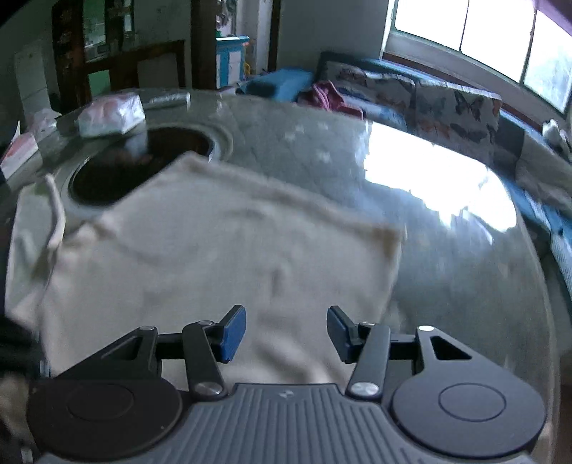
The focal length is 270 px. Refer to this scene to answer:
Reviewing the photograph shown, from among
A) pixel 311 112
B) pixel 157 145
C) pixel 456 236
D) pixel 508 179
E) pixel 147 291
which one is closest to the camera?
pixel 147 291

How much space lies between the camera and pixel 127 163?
0.332 meters

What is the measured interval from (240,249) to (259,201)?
0.066m

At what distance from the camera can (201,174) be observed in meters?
0.299

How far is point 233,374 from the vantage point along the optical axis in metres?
0.151

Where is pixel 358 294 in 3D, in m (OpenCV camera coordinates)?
(0.055, 0.037, 0.199)

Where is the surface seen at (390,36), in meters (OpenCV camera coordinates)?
(0.946, -1.917, 1.711)

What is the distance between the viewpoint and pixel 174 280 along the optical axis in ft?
0.644

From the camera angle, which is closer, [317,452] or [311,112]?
[317,452]

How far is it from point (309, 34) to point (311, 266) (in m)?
2.049

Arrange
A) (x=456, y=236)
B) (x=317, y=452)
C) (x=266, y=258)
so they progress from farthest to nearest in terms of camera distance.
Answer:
(x=456, y=236) > (x=266, y=258) > (x=317, y=452)

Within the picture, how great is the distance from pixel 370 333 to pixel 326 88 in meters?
1.617

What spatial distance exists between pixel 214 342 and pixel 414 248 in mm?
226

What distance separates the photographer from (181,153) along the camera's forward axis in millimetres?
353

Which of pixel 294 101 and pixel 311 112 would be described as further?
pixel 294 101

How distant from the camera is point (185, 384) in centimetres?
14.3

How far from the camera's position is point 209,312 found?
181 millimetres

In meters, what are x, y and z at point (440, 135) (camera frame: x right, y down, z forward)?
(0.982, -0.715, 1.387)

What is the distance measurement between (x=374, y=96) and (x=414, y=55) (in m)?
1.017

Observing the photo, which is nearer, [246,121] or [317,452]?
[317,452]

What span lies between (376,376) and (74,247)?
26.7 cm

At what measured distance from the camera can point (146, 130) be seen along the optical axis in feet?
1.363

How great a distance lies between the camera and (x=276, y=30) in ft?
5.078
